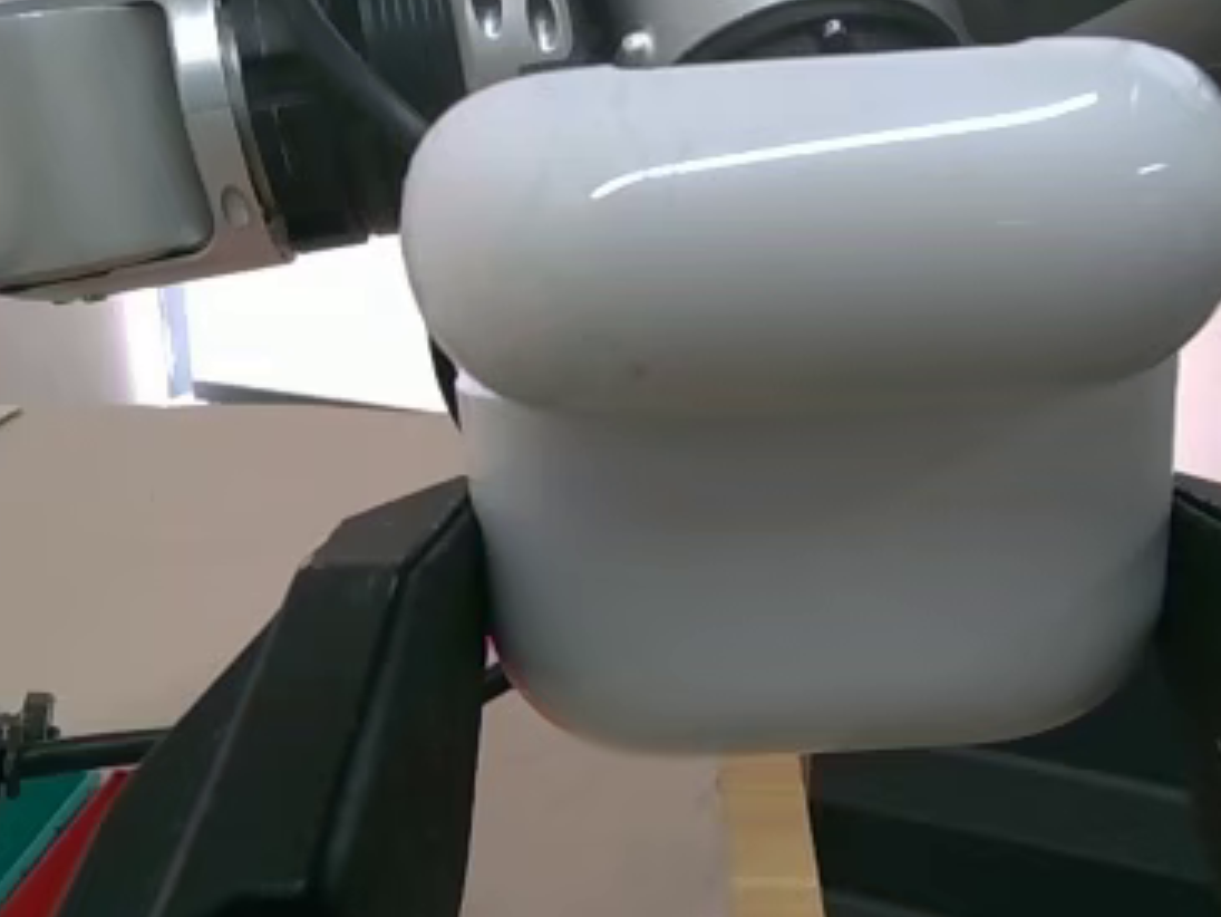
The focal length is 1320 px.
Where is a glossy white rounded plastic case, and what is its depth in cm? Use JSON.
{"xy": [811, 332], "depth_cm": 7.7}
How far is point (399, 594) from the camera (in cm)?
8.2
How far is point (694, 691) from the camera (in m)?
0.093
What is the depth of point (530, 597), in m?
0.094
